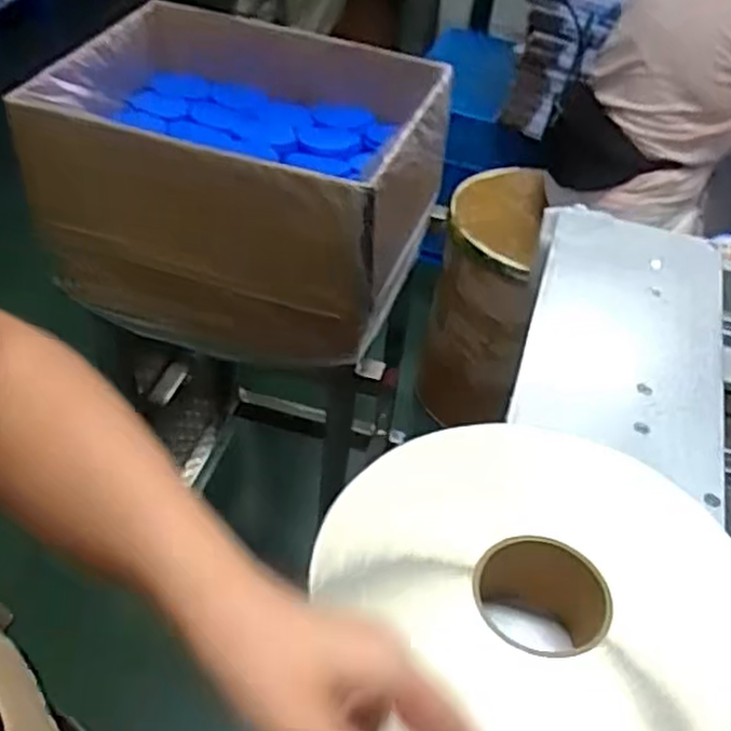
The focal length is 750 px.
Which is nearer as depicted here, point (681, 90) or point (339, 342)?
point (339, 342)

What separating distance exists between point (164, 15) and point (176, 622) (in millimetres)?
1098

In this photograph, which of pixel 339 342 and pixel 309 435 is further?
pixel 309 435

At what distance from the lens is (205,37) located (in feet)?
3.905

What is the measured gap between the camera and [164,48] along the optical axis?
1.218 m

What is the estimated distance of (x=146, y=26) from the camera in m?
1.176

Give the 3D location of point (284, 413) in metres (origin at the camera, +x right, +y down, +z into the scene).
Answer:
(-0.200, 0.122, 1.857)

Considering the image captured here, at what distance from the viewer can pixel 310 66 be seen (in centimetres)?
118.6

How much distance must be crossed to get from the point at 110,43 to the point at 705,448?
0.960 metres

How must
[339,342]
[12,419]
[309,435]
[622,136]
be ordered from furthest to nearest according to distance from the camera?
[309,435] → [622,136] → [339,342] → [12,419]

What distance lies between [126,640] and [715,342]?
0.961 meters

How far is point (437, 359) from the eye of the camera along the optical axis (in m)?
1.811

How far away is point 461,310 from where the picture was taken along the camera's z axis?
1.680m

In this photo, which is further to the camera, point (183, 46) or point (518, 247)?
point (518, 247)

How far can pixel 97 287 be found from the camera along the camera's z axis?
43.58 inches

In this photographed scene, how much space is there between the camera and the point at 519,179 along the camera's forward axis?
1.714 metres

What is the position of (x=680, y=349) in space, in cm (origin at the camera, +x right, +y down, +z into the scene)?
(29.5, -1.3, 71.7)

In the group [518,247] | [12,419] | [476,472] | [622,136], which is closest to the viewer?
[12,419]

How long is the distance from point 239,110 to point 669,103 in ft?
2.363

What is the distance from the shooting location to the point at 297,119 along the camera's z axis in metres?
1.175

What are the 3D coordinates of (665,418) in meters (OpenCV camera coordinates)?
(0.259, 0.048, 0.654)

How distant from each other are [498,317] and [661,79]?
0.506m
